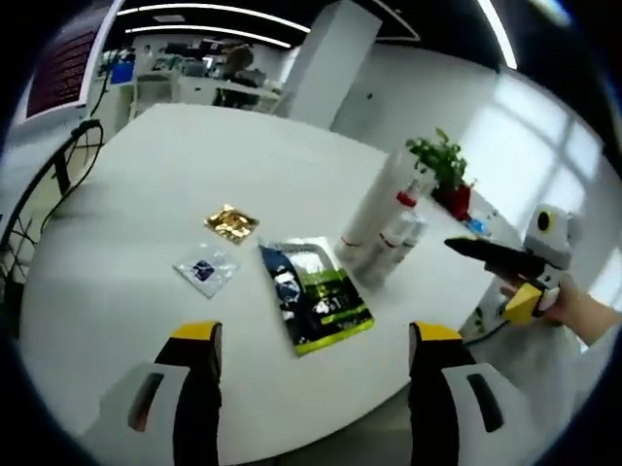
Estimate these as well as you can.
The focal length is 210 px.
Quick one: depth of point x=352, y=313 (cm)? Roughly is fine. 25 centimeters
Depth of point x=241, y=308 from the viewer (cm)? Roughly is fine. 20 centimeters
What's the depth to point x=466, y=156 (cm)? Roughly is fine. 184 centimeters
Say how far point x=185, y=175 is from point x=466, y=156. Answer in cm. Roughly is fine. 266 centimeters
